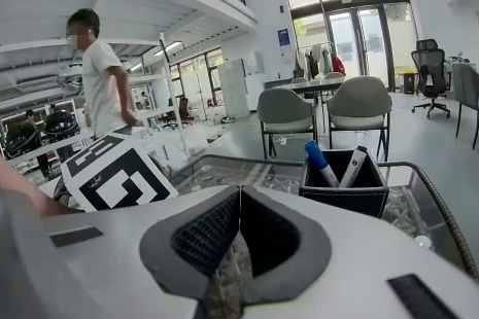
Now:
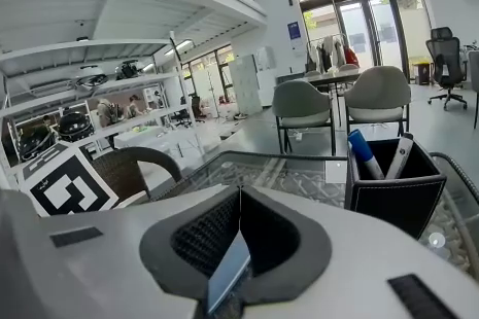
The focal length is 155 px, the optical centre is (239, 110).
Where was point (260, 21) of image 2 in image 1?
[251, 26]
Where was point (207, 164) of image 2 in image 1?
[188, 167]
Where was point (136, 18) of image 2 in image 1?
[127, 17]
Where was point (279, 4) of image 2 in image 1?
[270, 10]
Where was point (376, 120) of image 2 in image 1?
[358, 128]
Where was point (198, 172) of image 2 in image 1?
[179, 174]
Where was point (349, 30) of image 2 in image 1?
[338, 39]
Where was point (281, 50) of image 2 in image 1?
[270, 56]
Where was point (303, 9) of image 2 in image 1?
[293, 17]
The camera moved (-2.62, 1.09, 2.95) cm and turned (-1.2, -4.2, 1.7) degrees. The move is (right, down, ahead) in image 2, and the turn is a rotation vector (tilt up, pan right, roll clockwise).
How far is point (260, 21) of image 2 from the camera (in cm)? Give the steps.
Same point in image 1: (251, 26)
Lens distortion: too large to triangulate
Depth by eye ~ 397.6 cm
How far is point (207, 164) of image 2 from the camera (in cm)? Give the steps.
Same point in image 1: (188, 167)
Lens distortion: small
With the camera's turn undone = (188, 167) rotated by (1.2, 4.2, -1.7) degrees = (202, 163)
Shift in x = 202 - 207 = -5 px, too small to triangulate
Depth by eye ~ 47.1 cm
